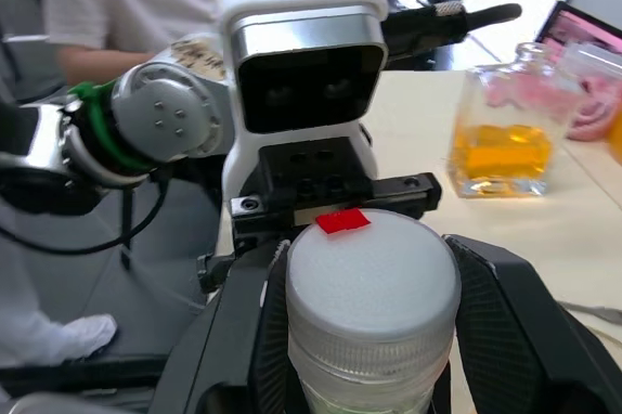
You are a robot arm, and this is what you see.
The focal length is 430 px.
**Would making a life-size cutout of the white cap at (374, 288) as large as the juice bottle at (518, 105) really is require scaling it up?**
yes

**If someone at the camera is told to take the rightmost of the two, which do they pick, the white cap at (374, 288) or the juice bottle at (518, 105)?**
the juice bottle

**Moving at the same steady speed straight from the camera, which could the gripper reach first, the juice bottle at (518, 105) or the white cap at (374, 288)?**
the white cap

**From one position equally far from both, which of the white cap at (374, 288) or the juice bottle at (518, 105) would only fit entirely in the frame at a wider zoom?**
the juice bottle

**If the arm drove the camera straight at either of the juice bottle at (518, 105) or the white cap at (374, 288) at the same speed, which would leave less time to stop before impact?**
the white cap

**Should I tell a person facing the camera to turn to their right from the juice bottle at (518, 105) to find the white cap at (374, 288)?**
yes

